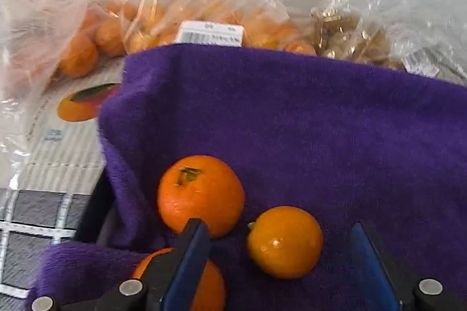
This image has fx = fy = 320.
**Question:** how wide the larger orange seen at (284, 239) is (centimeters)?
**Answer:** ~3.3 centimeters

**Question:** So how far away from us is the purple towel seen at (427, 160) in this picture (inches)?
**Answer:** ~8.1 inches

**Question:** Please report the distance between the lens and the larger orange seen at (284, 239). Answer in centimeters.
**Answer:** ~13.2 centimeters

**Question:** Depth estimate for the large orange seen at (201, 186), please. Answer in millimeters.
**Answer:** ~138 millimeters

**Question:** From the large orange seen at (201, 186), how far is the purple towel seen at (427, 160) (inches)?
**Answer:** ~6.0 inches

